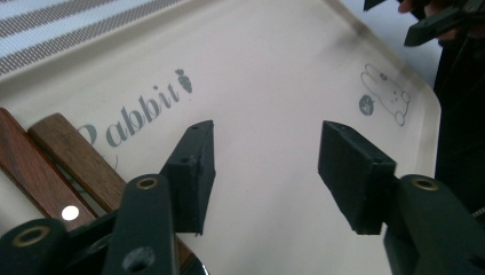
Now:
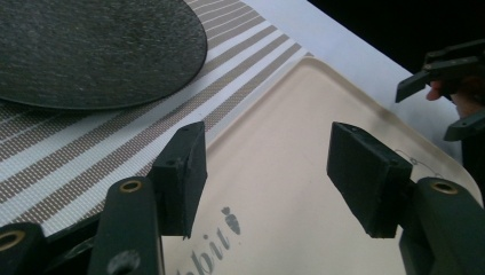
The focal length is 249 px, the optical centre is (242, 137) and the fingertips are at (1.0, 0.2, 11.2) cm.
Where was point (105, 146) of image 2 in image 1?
out of view
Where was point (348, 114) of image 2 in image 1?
[320, 25]
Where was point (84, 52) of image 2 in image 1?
out of view
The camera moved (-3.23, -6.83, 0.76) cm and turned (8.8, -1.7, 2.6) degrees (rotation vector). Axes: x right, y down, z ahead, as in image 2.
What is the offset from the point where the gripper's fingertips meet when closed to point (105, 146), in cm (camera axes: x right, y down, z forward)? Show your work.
In image 1: out of view, so can't triangulate
Depth ≈ 17.2 cm
Right of the camera = (x − centre x) × depth / focal length = (105 − 242) × 17.2 / 249 = -9.5 cm
Down from the camera = (y − centre y) × depth / focal length = (146 − 137) × 17.2 / 249 = 0.6 cm
From the fingertips = (right, down, depth) − fingertips = (-9.5, 0.6, 17.2) − (1.0, 0.2, 11.2) = (-10.5, 0.4, 6.0) cm
Between the fingers? no
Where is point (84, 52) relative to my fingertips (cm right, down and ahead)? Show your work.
In image 1: out of view, so can't triangulate
Depth ≈ 19.8 cm
Right of the camera ≈ -12.7 cm
Down from the camera ≈ -6.9 cm
From the fingertips = (right, down, depth) − fingertips = (-12.7, -6.9, 19.8) − (1.0, 0.2, 11.2) = (-13.7, -7.1, 8.6) cm
Between the fingers? no
